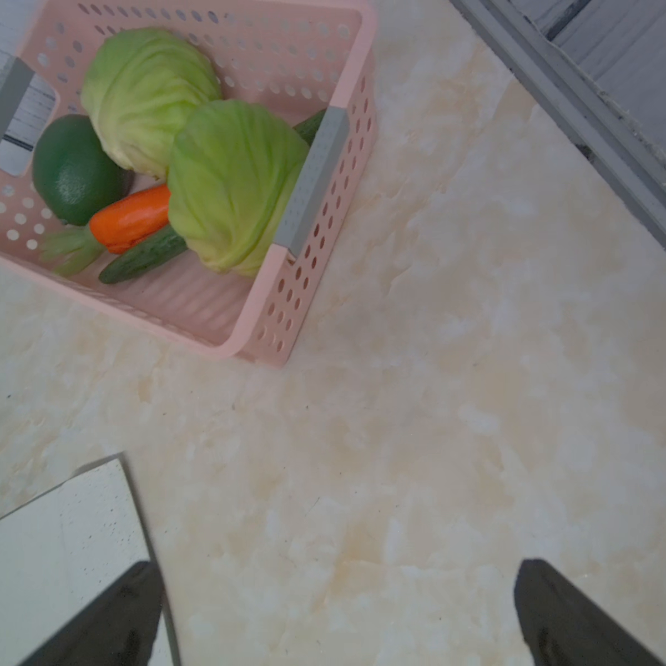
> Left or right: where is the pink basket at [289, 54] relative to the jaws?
Left
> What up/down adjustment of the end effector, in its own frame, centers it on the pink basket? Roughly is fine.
Up by 6 inches
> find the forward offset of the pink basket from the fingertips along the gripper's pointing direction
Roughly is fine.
10 inches
